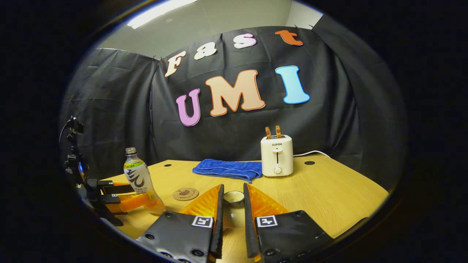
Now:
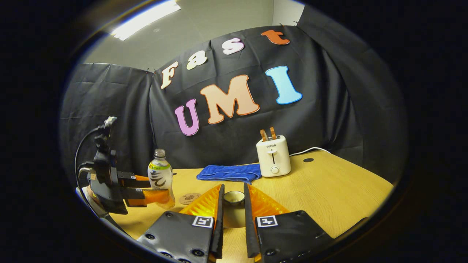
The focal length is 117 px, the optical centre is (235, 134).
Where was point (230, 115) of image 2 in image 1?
[234, 109]
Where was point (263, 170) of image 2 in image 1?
[265, 168]
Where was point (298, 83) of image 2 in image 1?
[307, 84]
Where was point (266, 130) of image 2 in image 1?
[271, 128]
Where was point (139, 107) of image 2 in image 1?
[140, 93]
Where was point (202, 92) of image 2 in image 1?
[207, 82]
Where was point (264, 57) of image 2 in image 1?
[275, 55]
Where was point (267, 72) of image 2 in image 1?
[277, 70]
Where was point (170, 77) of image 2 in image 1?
[176, 66]
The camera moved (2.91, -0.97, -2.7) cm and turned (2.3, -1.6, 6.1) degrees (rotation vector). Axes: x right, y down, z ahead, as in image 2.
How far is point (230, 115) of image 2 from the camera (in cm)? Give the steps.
Same point in image 1: (234, 109)
Lens distortion: small
With the camera's turn undone = (234, 109) rotated by (-2.3, 1.6, -6.1) degrees = (235, 114)
Shift in x = 235 − 230 = 5 px, too small to triangulate
Depth ≈ 77.8 cm
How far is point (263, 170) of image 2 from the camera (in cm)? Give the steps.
Same point in image 1: (265, 168)
Lens distortion: too large to triangulate
Depth ≈ 43.4 cm
